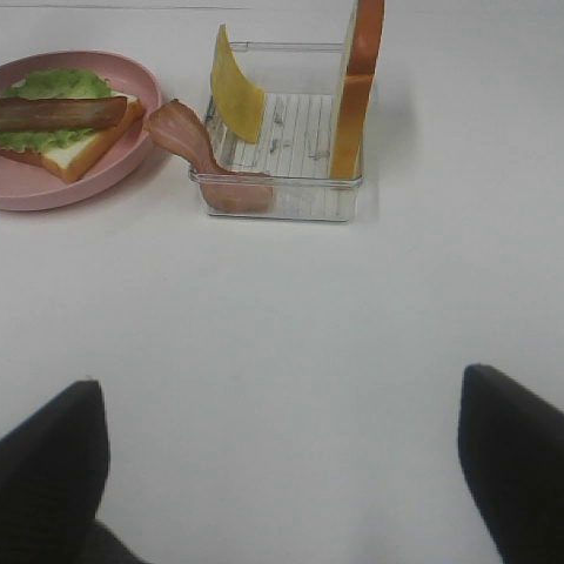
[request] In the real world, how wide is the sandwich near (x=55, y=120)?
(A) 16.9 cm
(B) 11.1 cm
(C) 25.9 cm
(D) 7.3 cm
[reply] (B) 11.1 cm
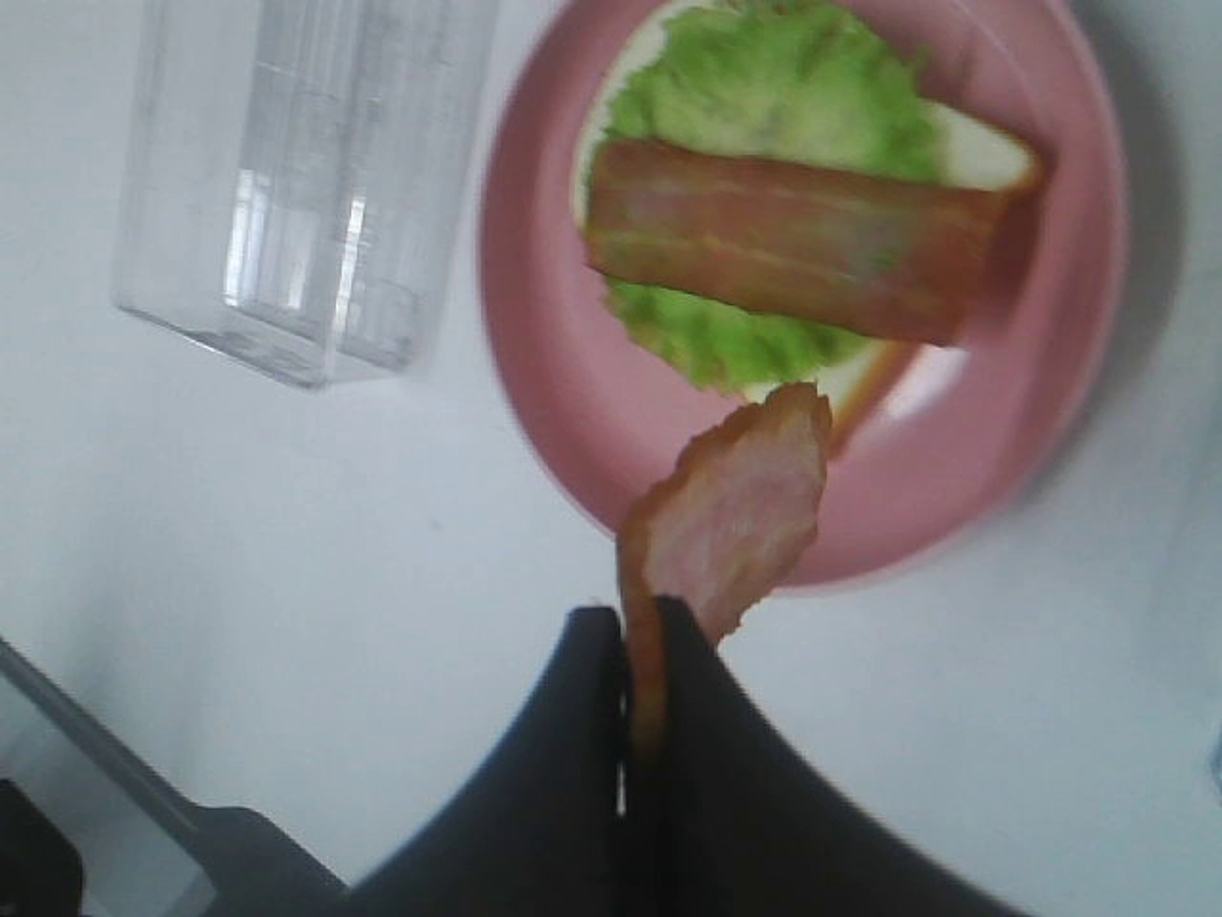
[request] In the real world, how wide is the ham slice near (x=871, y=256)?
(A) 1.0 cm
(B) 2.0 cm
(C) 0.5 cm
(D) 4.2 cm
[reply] (D) 4.2 cm
